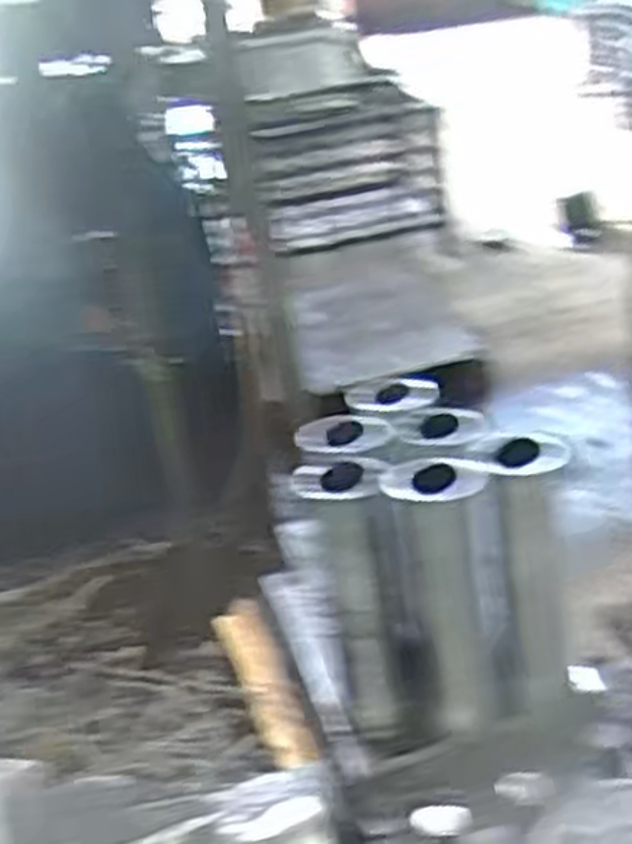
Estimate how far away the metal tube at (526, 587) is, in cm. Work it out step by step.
Edge pixels: (515, 434), (563, 698)
Real size ≈ 18.0 cm
Size in the image = sqrt((563 - 515)^2 + (698 - 434)^2) = 268 px
Focal length ≈ 1050 px
Distance from the camera = focal length * real size / size in the image = 1050 * 18.0 / 268 = 70.5 cm
